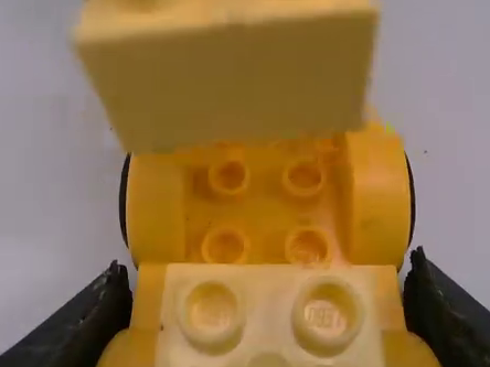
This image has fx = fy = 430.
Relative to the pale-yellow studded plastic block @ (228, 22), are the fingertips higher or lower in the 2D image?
In the 2D image, the fingertips appear lower than the pale-yellow studded plastic block @ (228, 22).

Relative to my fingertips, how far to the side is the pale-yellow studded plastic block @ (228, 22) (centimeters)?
Roughly 0.3 centimetres left.

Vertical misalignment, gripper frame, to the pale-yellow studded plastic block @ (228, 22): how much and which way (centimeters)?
Go 6.3 centimetres up.

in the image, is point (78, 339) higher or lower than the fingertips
Point (78, 339) is lower in the image.

